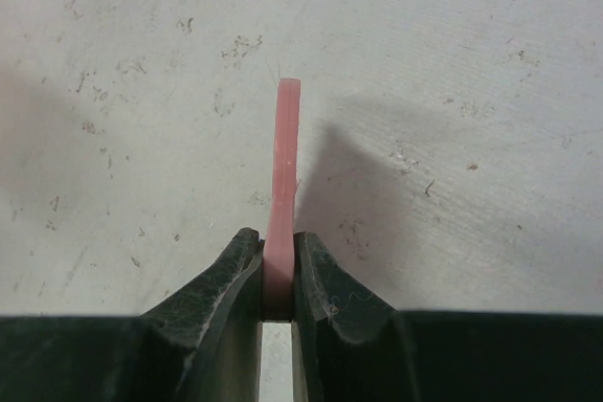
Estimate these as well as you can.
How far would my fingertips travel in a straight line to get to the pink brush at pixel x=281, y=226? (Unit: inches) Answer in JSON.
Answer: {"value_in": 0.2}
